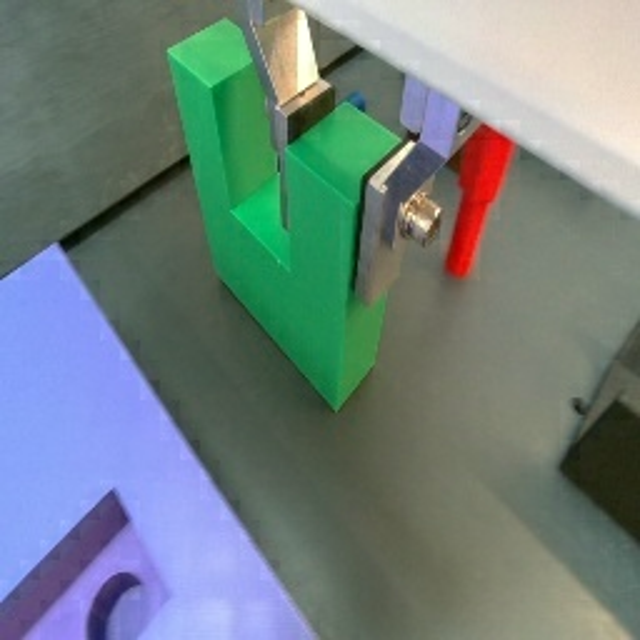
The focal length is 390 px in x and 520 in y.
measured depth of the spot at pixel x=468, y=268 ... 0.23 m
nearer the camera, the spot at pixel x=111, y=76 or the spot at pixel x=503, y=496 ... The spot at pixel x=503, y=496
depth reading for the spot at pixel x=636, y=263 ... 0.24 m
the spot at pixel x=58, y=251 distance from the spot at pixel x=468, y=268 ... 0.22 m
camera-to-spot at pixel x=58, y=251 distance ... 0.17 m
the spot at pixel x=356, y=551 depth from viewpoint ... 0.16 m
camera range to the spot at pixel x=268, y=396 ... 0.20 m
